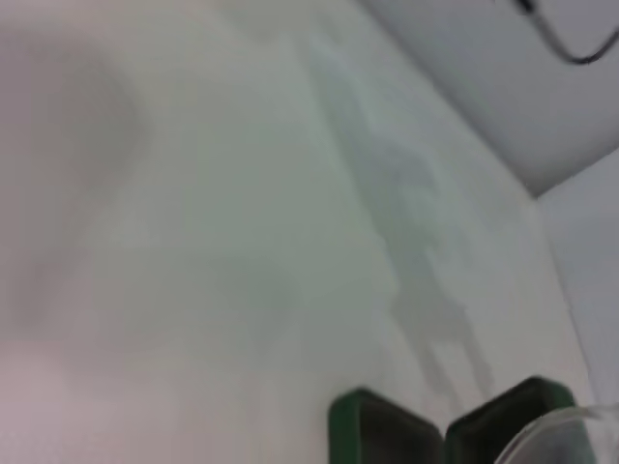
The estimated depth of the table at pixel (194, 243) from the camera is 0.215m.
Checking the spot at (102, 270) against the spot at (592, 384), the farther from the camera turns out to be the spot at (592, 384).
When the spot at (336, 50) and the spot at (55, 406) are compared by distance to the camera, the closer is the spot at (55, 406).
Between the table at pixel (194, 243) and the spot at (578, 304), the distance is 0.397m.
From the lens, the spot at (578, 304) is about 0.503m away.
The z-distance from the camera to the spot at (446, 213) is 0.426m.
The depth at the spot at (419, 298) is 0.325m.
The distance of the spot at (592, 384) from the spot at (336, 50) is about 0.320m.
